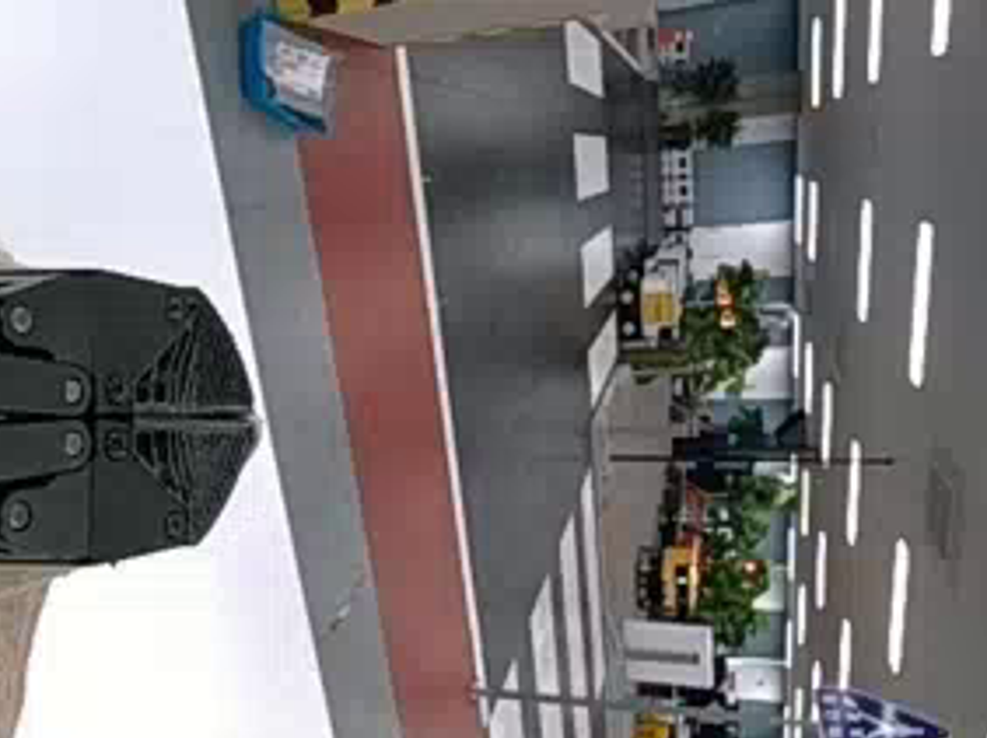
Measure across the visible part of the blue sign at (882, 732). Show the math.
Real size ≈ 48.4 cm
Opposite edges: (824, 732), (950, 732)
Size in pixels = 950 - 824 = 126 px
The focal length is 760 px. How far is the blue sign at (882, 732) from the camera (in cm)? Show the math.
Distance = focal length * real size / size in pixels = 760 * 48.4 / 126 = 291.9 cm
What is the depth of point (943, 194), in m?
5.340
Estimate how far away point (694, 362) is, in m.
8.835
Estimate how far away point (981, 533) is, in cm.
456.5
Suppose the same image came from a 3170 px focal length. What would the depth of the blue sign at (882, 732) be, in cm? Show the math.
Distance = focal length * real size / size in pixels = 3170 * 48.4 / 126 = 1217.7 cm
